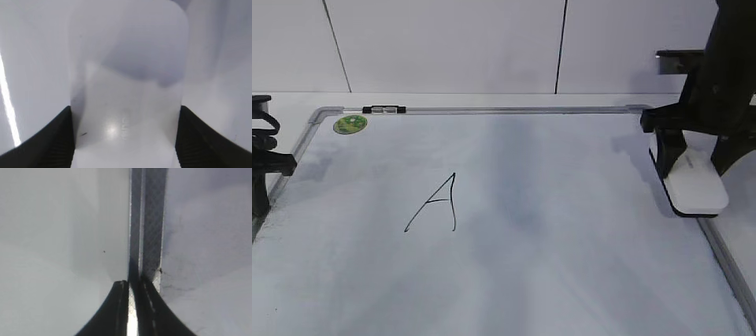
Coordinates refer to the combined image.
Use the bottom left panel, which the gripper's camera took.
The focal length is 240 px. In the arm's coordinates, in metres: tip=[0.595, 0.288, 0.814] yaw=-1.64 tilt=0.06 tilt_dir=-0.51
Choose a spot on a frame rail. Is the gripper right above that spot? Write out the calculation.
Frame rail: pixel (151, 201)
Spot straight below the gripper: (132, 284)
Error right in the image ~ 0.009 m
Error up in the image ~ 0.051 m
Image right, in the arm's axes = (cos(yaw), sin(yaw)) = (cos(-1.64), sin(-1.64)) = (-0.069, -0.998)
Image up, in the arm's axes = (-sin(yaw), cos(yaw)) = (0.998, -0.069)
Move = error right * image right + error up * image up = 0.009 * (-0.069, -0.998) + 0.051 * (0.998, -0.069) = (0.050, -0.013) m
New position = tip + move = (0.595, 0.288) + (0.050, -0.013) = (0.645, 0.275) m
Distance to move = sqrt(0.050**2 + (-0.013)**2) = 0.052 m
Lined up (within 0.02 m)? 0.052 >= 0.02, so no
